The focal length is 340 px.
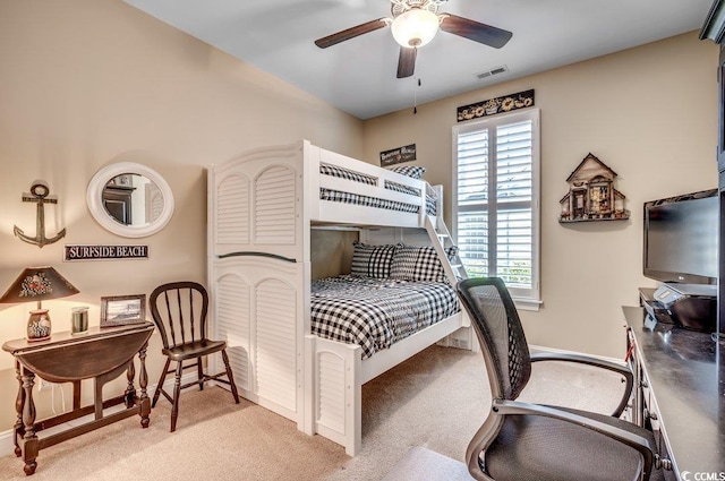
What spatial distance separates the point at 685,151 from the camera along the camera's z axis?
267 centimetres

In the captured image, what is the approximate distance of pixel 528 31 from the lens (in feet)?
8.62

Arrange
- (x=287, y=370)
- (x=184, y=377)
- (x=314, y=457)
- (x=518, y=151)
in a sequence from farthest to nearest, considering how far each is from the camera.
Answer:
1. (x=518, y=151)
2. (x=184, y=377)
3. (x=287, y=370)
4. (x=314, y=457)

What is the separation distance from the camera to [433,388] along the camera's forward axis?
2.67m

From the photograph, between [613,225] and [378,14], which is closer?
[378,14]

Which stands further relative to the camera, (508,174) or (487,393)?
(508,174)

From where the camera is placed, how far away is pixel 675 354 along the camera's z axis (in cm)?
123

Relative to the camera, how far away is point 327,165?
7.58 feet

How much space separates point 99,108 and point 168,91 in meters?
0.50

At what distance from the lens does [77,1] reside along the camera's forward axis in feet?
6.98

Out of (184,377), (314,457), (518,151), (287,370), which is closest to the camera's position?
(314,457)

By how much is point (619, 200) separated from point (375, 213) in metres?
2.14

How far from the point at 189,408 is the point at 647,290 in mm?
3346

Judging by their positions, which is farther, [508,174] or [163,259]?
[508,174]

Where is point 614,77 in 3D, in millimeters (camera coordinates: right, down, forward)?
(2211, -1431, 2957)

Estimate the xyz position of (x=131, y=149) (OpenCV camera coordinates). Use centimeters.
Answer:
(-162, -64, 237)

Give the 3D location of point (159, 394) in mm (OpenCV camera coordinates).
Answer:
(-1405, 1065, 2330)

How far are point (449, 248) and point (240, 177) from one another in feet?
7.16

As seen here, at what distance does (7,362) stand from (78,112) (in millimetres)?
1525

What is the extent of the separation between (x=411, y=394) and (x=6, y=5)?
3496 millimetres

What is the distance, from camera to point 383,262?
3775 millimetres

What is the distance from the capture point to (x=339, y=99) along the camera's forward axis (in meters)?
3.92

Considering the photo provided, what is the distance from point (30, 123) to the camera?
1950 mm
